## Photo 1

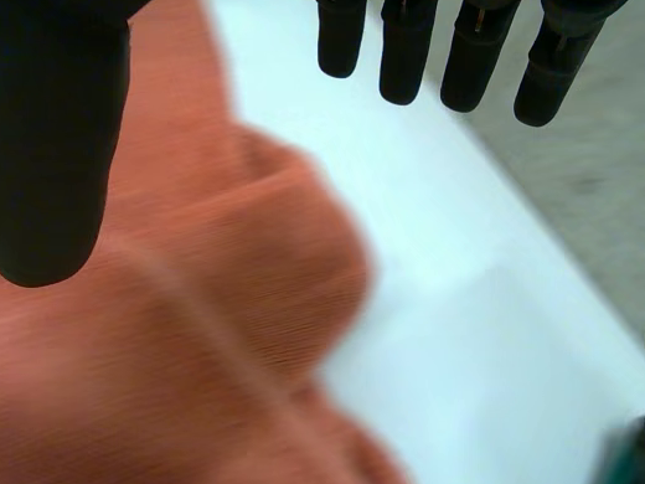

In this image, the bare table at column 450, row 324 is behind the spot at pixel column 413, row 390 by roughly six centimetres.
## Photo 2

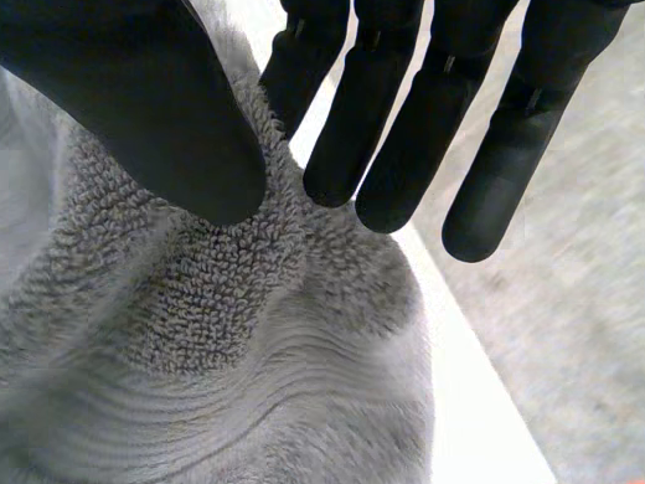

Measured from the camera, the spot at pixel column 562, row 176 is sixty-four centimetres away.
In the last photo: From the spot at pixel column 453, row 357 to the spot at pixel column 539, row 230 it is twenty-one centimetres.
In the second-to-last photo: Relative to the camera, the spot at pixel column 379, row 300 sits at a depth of thirty-five centimetres.
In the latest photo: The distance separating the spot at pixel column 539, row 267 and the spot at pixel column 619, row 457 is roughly twenty-six centimetres.
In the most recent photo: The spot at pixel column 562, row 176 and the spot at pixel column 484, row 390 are thirty centimetres apart.
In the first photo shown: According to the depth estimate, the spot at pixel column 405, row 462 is twenty-eight centimetres from the camera.
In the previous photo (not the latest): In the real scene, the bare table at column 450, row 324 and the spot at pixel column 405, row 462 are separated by thirteen centimetres, point to point.
